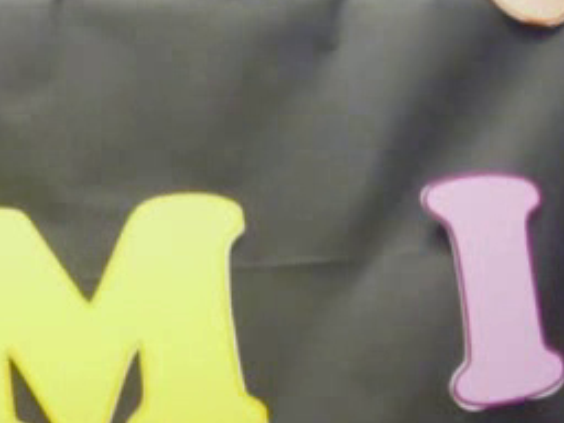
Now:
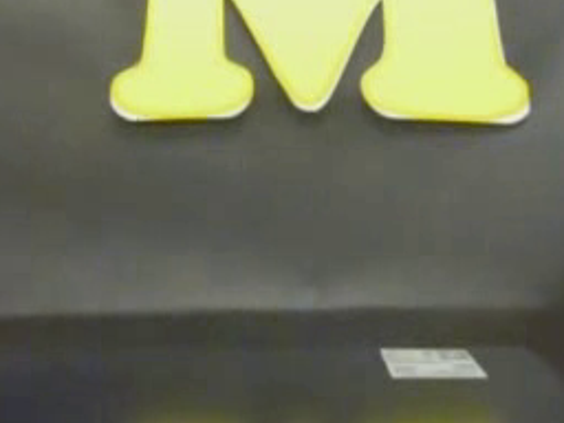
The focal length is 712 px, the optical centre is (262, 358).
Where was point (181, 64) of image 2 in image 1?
out of view
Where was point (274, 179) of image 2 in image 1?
out of view
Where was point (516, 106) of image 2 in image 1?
out of view
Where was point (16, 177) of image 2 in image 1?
out of view
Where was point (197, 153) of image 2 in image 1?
out of view
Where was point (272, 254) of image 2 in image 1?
out of view
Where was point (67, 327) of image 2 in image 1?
out of view
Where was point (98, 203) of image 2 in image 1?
out of view
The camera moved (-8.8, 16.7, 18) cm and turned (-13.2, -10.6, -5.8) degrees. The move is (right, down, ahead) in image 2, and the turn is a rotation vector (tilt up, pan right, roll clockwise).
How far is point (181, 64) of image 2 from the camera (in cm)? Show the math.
Match in image 1: out of view, so can't triangulate
Depth ≈ 53.1 cm
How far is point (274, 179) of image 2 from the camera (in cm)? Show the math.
Match in image 1: out of view, so can't triangulate
Depth ≈ 55.7 cm
